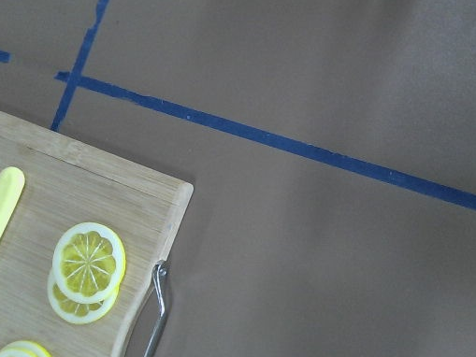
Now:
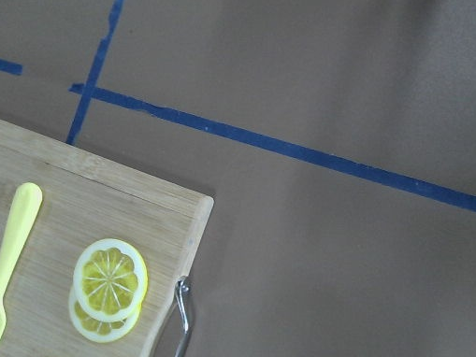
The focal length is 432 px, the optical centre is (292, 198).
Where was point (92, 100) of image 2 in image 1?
[77, 88]
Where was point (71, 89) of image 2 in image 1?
[57, 77]
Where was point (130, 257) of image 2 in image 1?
[109, 240]
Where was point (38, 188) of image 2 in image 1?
[21, 172]
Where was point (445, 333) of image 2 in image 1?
[415, 318]
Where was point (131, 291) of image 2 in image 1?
[109, 273]
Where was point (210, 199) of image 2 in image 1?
[190, 185]
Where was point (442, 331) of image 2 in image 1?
[412, 317]
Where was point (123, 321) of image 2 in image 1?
[101, 302]
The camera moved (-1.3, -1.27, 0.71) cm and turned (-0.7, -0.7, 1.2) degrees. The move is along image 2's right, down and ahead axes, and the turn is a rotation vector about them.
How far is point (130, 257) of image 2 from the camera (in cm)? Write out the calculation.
In image 1: (109, 240)
Lens distortion: small
With the camera's turn undone = (109, 240) rotated by (0.7, 0.7, -1.2) degrees = (116, 238)
Parallax in y = 238 - 257 = -19 px
Pixels from centre = 238 - 198 = 40 px
Depth = (focal length * move down - pixels from centre * move ahead) / parallax = (432 * (-1.27) - 40 * 0.71) / (-19) = (-548.64 - 28.4) / (-19) = -577.04 / (-19) = 30.4 cm
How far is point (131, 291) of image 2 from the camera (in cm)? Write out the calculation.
In image 1: (109, 273)
Lens distortion: small
With the camera's turn undone = (109, 273) rotated by (0.7, 0.7, -1.2) degrees = (117, 271)
Parallax in y = 271 - 291 = -20 px
Pixels from centre = 271 - 198 = 73 px
Depth = (focal length * move down - pixels from centre * move ahead) / parallax = (432 * (-1.27) - 73 * 0.71) / (-20) = (-548.64 - 51.83) / (-20) = -600.47 / (-20) = 30.0 cm
